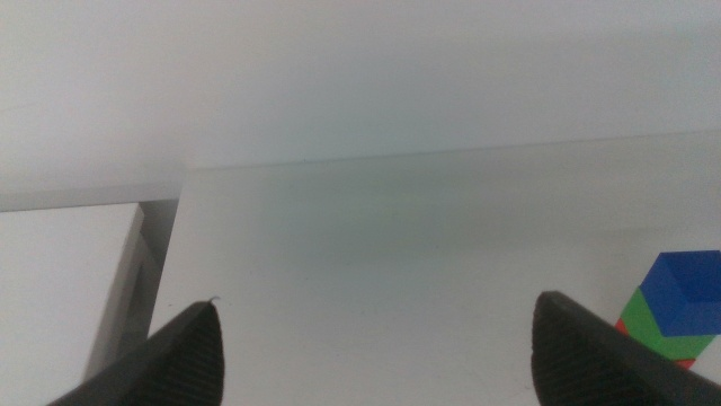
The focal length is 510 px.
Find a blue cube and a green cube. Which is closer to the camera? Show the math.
Blue cube: pixel (682, 282), depth ≈ 39.8 cm
Green cube: pixel (682, 347), depth ≈ 44.5 cm
Depths: 39.8 < 44.5
Answer: blue cube
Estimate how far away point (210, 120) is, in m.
0.684
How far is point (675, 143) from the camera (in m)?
0.734
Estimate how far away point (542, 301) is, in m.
0.112
